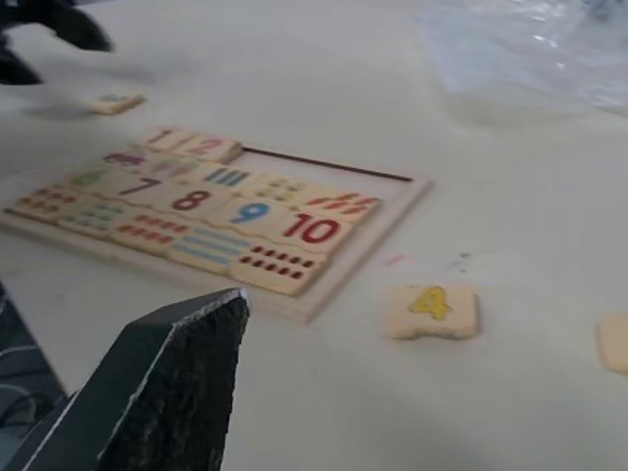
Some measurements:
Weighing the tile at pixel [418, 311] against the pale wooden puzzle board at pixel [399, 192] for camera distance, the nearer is the tile.
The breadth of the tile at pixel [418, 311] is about 0.03 meters.
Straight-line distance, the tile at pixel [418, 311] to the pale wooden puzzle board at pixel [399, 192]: 0.10 meters.
